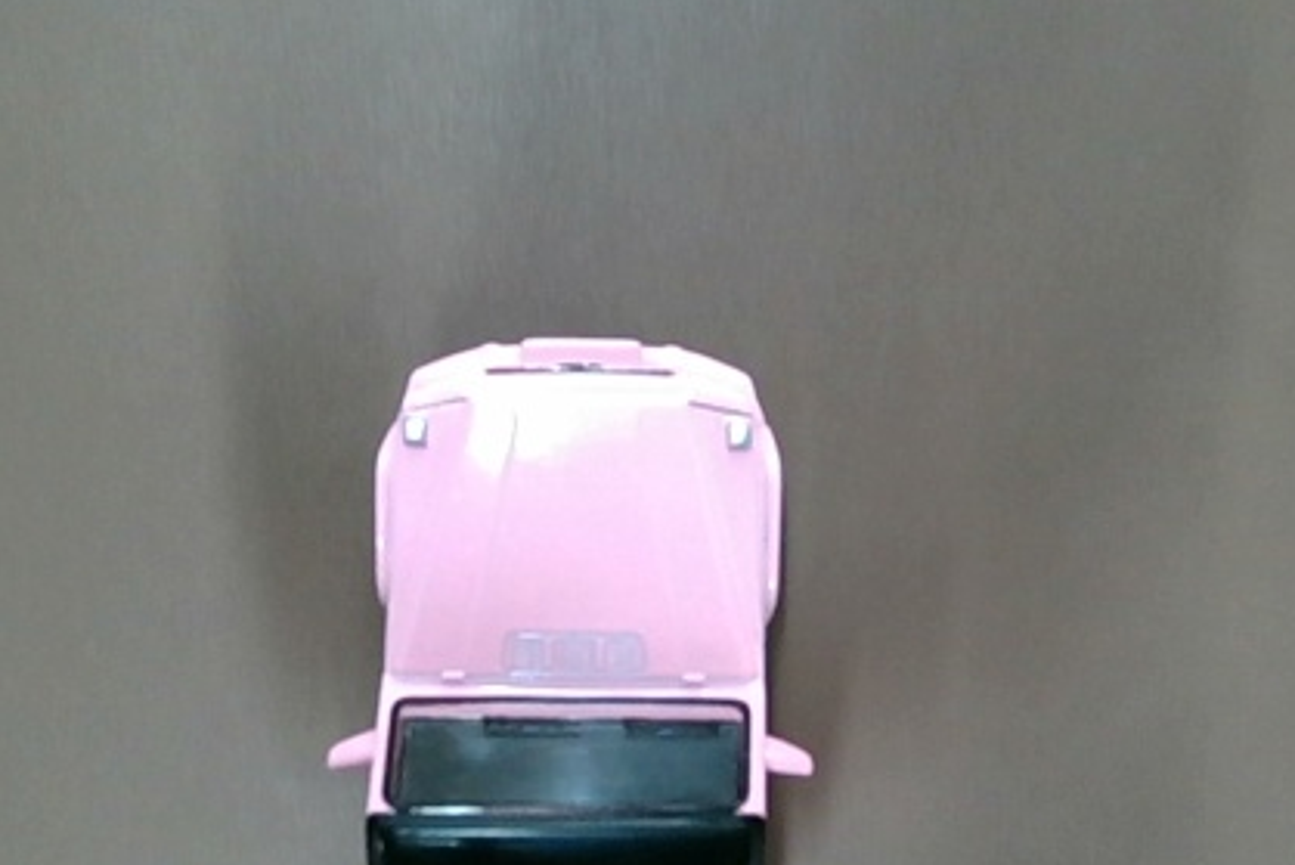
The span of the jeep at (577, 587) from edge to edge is 5 cm.
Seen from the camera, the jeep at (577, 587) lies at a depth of 14 cm.
